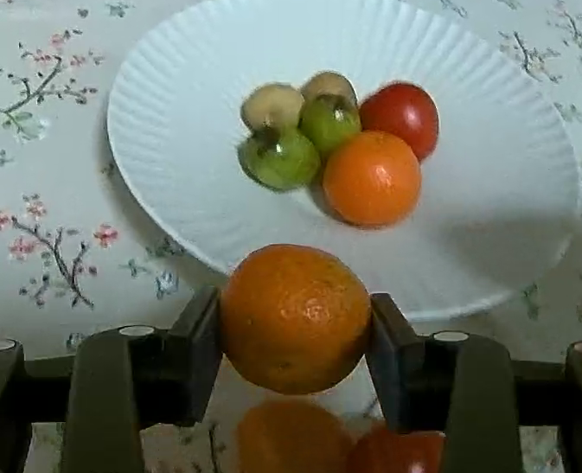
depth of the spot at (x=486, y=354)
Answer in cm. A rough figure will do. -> 10 centimetres
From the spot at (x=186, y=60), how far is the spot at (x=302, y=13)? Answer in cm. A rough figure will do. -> 8 centimetres
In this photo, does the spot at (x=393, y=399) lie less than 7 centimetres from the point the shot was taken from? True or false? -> false
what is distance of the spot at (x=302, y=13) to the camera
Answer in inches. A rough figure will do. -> 13 inches
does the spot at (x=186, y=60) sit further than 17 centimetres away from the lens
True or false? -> true
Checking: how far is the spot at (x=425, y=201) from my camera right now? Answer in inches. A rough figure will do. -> 12 inches
